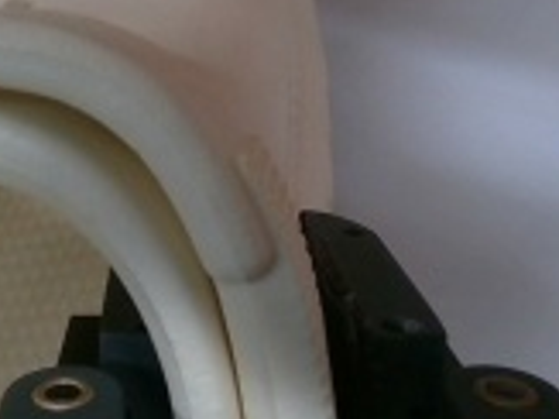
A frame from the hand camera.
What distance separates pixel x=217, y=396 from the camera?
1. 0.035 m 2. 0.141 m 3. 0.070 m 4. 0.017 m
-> 3
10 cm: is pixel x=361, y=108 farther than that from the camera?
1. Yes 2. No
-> 1
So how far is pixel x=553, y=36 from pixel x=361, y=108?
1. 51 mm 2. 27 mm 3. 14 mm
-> 1
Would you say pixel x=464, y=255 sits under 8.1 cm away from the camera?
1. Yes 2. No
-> 2
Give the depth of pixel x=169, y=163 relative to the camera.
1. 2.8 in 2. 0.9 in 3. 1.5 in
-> 1
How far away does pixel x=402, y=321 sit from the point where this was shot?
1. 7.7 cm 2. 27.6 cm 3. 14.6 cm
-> 1
